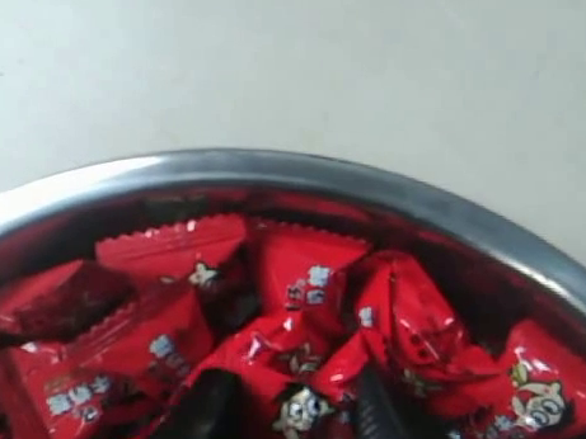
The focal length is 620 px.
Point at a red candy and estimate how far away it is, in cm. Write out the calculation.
Position in the image: (55, 303)
Edges: (27, 276), (50, 338)
Size in the image = √((50 − 27)² + (338 − 276)²) = 66 px
Actual size ≈ 1.5 cm
Distance = focal length × actual size / size in the image = 620 × 1.5 / 66 = 14.1 cm
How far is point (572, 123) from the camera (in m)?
0.158
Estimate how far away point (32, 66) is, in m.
0.169
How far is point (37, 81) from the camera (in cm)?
16.9
